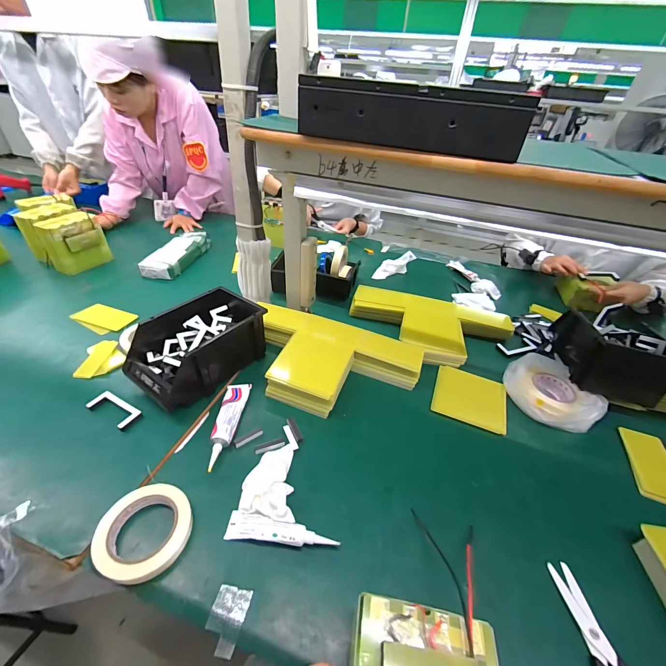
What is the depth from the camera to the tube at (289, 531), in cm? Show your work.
Edges: (226, 531), (340, 542)
Actual size across the view ≈ 16.1 cm
Apparent size = sqrt((340 - 226)^2 + (542 - 531)^2) = 115 px
Focal length ≈ 320 px
Distance = focal length * actual size / apparent size = 320 * 16.1 / 115 = 44.8 cm
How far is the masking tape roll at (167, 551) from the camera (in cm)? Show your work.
Edges: (93, 533), (191, 533)
Actual size across the view ≈ 13.2 cm
Apparent size = 191 - 93 = 98 px
Distance = focal length * actual size / apparent size = 320 * 13.2 / 98 = 43.1 cm
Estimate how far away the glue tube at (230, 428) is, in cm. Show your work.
Edges: (241, 384), (208, 472)
Actual size across the view ≈ 17.1 cm
Apparent size = sqrt((241 - 208)^2 + (472 - 384)^2) = 94 px
Distance = focal length * actual size / apparent size = 320 * 17.1 / 94 = 58.2 cm
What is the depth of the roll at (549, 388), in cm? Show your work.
Edges: (511, 361), (591, 427)
Actual size across the view ≈ 21.7 cm
Apparent size = sqrt((591 - 511)^2 + (427 - 361)^2) = 104 px
Distance = focal length * actual size / apparent size = 320 * 21.7 / 104 = 66.8 cm
